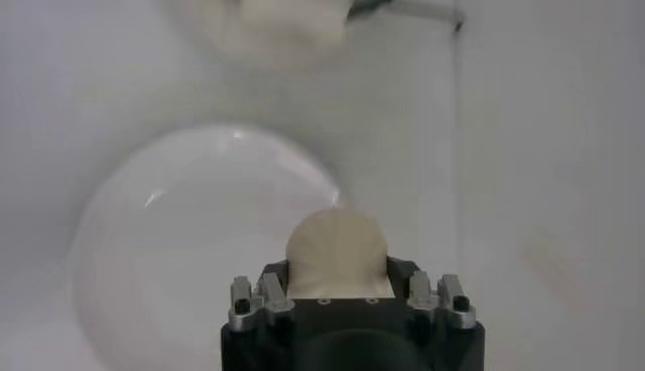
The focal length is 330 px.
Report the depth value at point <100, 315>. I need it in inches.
13.2 inches
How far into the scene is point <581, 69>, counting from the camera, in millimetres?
669 millimetres
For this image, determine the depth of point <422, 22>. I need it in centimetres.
52.9 centimetres
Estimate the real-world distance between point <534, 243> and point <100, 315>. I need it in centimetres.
66.4 centimetres
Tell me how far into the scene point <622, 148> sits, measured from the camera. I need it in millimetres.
704 millimetres
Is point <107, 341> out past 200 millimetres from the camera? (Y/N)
Y
